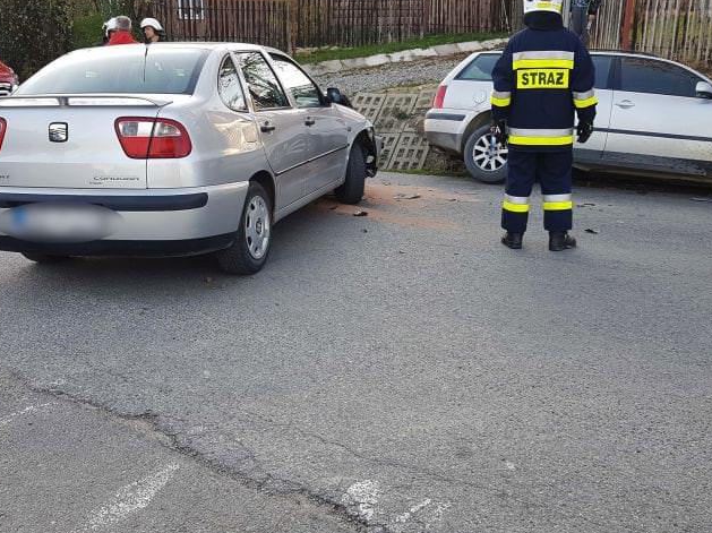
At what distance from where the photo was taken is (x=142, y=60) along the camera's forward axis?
5.69 metres

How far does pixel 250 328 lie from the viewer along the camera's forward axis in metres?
4.73

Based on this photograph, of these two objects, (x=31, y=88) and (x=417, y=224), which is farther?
(x=417, y=224)

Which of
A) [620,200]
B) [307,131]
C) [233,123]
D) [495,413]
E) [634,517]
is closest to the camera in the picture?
[634,517]

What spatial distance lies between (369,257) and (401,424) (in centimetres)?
281

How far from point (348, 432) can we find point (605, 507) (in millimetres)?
1100

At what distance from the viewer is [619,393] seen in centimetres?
385

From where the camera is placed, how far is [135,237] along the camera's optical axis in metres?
4.96

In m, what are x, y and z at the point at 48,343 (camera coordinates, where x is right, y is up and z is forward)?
(-1.69, -0.42, 4.53)

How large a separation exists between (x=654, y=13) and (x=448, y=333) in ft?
35.9

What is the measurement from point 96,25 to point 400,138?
50.3 ft

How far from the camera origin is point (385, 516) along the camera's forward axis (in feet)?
9.51

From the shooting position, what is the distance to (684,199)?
876cm

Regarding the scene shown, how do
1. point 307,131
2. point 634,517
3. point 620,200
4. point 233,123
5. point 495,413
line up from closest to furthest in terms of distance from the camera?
1. point 634,517
2. point 495,413
3. point 233,123
4. point 307,131
5. point 620,200

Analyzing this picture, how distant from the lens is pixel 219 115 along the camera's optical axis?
17.2 feet

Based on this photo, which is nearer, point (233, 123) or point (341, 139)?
point (233, 123)

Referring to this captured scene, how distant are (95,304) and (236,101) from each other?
5.42ft

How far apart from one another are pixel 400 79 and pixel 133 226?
11124 mm

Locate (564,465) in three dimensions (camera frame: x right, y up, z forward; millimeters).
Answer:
(824, -787, 3207)

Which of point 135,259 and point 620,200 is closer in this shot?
point 135,259

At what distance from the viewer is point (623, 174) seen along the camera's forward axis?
9.00 metres

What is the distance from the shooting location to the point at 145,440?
345cm

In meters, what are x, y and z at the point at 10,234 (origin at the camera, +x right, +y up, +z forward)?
(-2.16, 0.20, 5.14)
